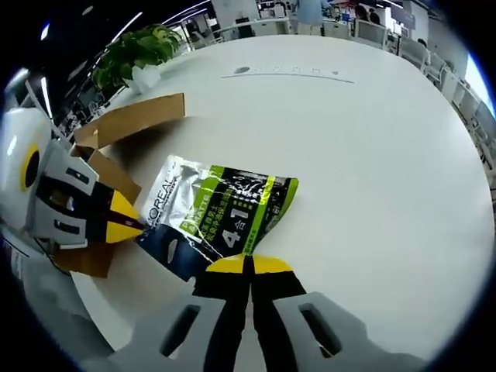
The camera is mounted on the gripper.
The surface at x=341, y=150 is 0.0 cm above the table.
